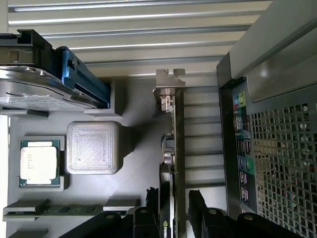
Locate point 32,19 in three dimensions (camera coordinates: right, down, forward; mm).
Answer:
(-168, -136, 259)

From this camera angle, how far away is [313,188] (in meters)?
0.12

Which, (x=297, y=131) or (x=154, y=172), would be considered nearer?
(x=297, y=131)

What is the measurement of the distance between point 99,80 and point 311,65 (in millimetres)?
157

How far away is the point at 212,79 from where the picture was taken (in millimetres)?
251

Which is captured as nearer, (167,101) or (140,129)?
(167,101)

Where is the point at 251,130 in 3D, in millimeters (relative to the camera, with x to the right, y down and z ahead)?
(92, 9, 193)

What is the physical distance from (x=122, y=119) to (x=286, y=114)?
17.3 cm

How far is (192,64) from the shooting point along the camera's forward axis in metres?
0.25

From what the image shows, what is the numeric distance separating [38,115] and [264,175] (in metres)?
0.25

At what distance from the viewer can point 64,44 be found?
0.844 feet

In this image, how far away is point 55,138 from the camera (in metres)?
0.23

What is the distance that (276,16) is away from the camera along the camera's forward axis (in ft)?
0.39

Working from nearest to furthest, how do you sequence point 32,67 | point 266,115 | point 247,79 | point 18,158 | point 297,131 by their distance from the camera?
point 32,67 < point 297,131 < point 266,115 < point 247,79 < point 18,158

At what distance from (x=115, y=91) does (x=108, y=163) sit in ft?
0.40

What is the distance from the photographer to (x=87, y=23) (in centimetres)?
25.8

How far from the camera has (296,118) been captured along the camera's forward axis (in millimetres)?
127
